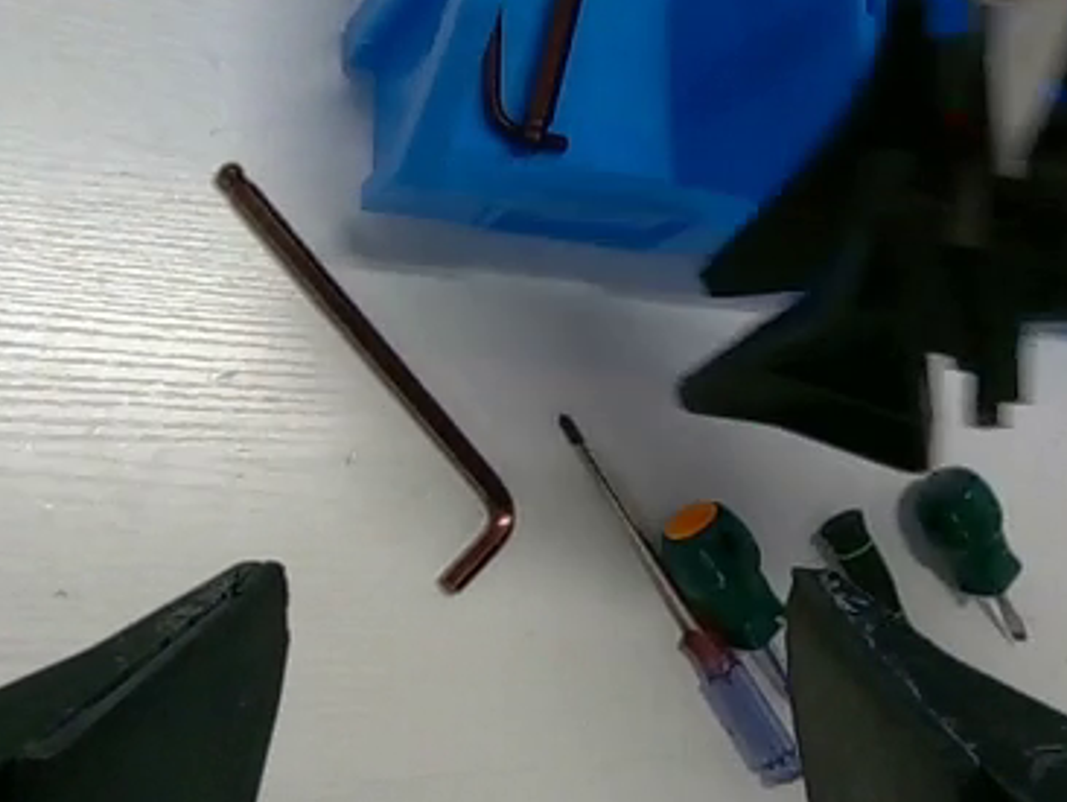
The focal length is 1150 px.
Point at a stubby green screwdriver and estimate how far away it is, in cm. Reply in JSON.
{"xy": [954, 503], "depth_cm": 48.9}
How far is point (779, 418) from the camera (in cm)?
33.6
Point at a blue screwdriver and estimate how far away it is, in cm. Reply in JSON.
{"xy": [765, 745], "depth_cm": 44.8}
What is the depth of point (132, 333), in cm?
35.9
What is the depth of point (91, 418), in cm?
35.1
